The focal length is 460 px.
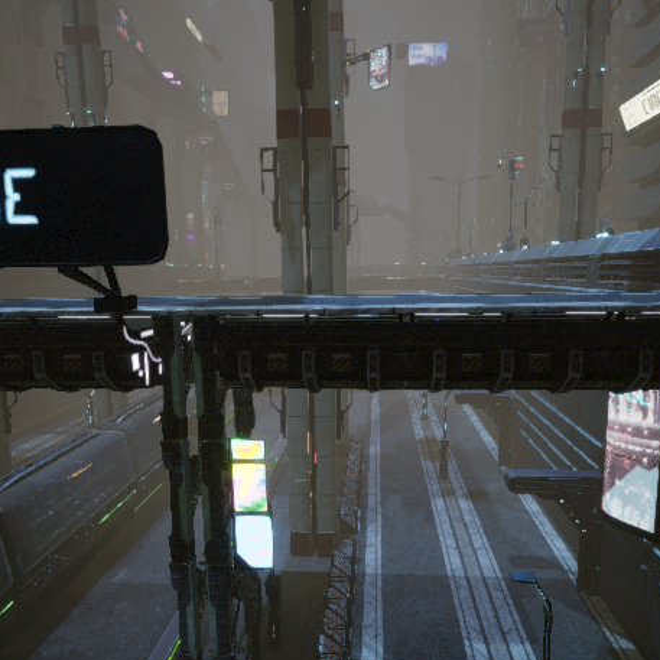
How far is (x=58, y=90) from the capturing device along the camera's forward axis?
6195cm

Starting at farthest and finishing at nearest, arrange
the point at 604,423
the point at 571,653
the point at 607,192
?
the point at 607,192 → the point at 604,423 → the point at 571,653

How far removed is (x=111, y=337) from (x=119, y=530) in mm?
18155

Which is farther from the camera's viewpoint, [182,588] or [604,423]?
[604,423]

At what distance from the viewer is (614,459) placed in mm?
15602

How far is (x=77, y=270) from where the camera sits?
291 inches

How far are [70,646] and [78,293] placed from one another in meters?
38.0

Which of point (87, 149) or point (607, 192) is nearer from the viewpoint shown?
point (87, 149)

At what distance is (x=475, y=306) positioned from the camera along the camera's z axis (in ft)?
26.9

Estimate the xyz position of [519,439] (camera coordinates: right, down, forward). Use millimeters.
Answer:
(11626, 6730, 27824)

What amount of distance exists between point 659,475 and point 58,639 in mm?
22064

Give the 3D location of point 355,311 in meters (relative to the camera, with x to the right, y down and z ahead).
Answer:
(0.49, -0.34, 8.41)

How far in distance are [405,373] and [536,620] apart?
43.9 ft

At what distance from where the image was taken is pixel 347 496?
991 inches

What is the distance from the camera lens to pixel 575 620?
650 inches

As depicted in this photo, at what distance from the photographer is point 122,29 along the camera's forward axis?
52876mm

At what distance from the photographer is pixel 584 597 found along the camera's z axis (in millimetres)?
17675

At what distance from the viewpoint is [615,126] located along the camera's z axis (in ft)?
172

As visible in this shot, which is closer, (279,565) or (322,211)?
(322,211)

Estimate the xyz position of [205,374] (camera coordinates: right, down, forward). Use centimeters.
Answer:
(-272, 99, 1030)

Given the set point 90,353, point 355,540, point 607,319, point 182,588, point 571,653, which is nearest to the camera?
point 607,319

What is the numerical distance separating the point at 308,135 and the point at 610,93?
1998 inches

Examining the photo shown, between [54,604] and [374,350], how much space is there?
20.0 metres
